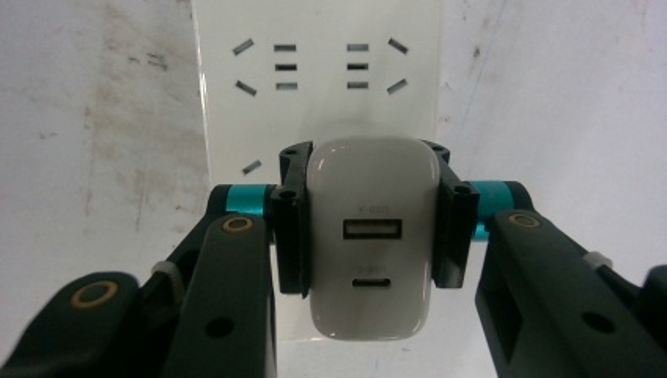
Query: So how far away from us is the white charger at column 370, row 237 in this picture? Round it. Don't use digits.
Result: nine centimetres
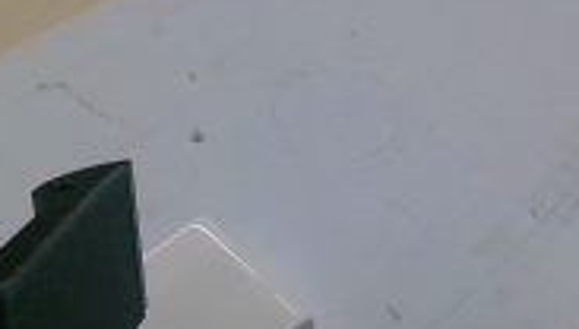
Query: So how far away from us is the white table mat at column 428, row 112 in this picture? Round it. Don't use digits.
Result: twenty-seven centimetres
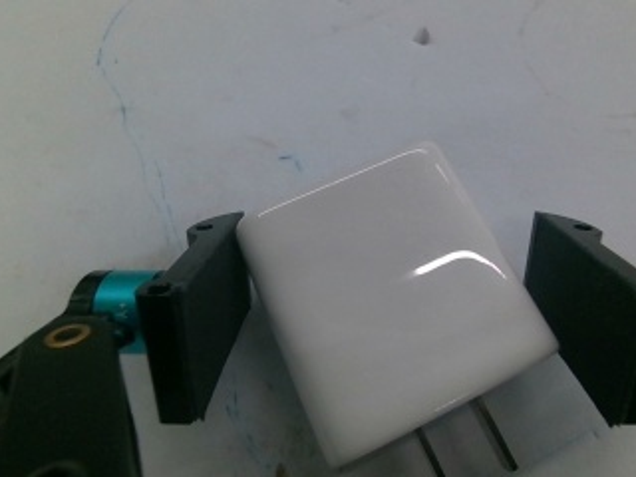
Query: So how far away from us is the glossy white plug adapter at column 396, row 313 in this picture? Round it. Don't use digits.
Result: seven centimetres
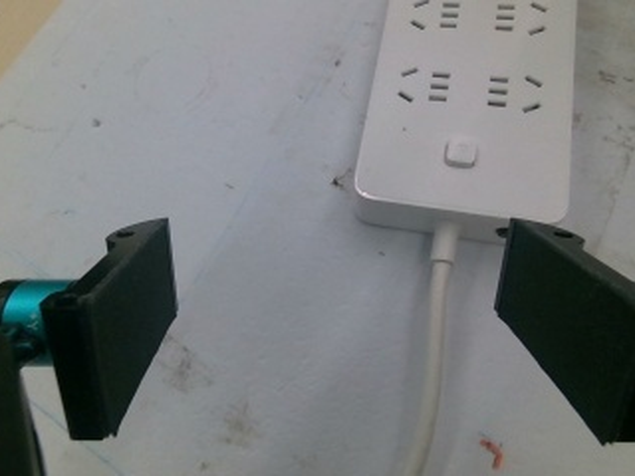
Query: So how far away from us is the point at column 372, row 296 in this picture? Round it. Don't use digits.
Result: twenty centimetres
